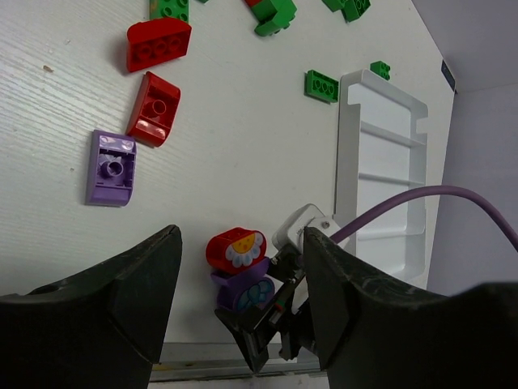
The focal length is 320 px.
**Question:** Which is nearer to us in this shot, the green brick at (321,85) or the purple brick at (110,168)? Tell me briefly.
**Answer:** The purple brick sits closer.

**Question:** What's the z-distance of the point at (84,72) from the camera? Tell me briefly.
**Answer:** Estimated at 10.4 inches.

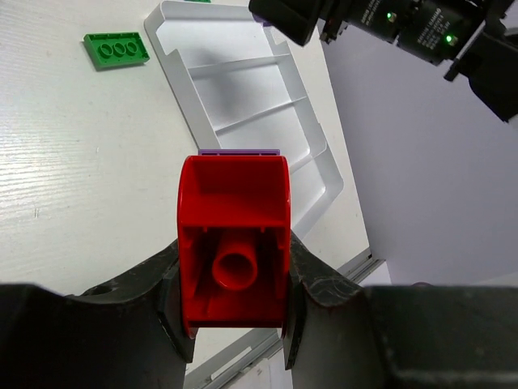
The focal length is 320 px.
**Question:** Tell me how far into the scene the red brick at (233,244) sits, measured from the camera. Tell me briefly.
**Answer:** The depth is 3.8 inches.

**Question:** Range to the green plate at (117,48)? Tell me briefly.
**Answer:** It's roughly 13.7 inches from the lens.

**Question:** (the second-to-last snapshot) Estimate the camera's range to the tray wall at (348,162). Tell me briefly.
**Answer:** Roughly 19.2 inches from the viewpoint.

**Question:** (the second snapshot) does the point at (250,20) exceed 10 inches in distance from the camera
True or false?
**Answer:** True

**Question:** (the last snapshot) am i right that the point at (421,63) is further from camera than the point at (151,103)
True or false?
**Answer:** True

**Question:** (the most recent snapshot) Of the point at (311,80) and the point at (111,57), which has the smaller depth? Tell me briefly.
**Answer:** The point at (111,57) is the nearer one.

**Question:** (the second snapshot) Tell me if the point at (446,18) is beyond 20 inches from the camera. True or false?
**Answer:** False

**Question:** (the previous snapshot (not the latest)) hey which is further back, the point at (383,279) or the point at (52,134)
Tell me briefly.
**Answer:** It's the point at (52,134).

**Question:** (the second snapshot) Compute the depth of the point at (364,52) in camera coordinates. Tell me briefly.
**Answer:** It's about 29.5 inches away.

